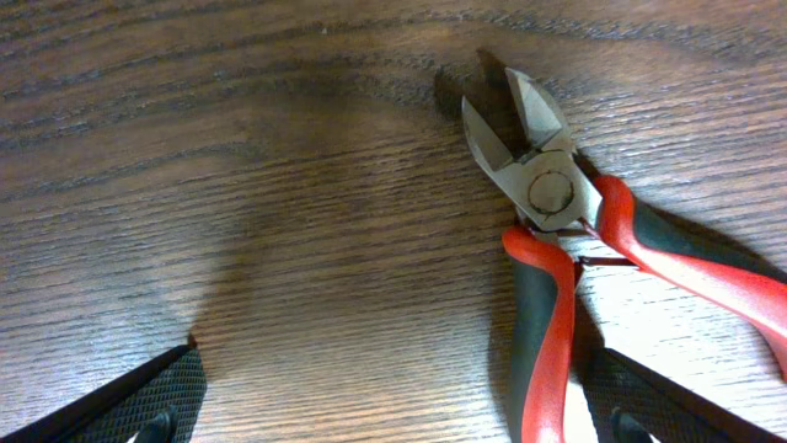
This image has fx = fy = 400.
Query: Estimate the camera's range to the red-handled pliers seen at [561, 202]. Give it in cm. Digits only.
Result: 7.2
Query: Which way is the red-handled pliers seen at [561, 202] from the fingertips, left or right, and how far in cm? Digits only. Count left as positive.
Result: -3.1
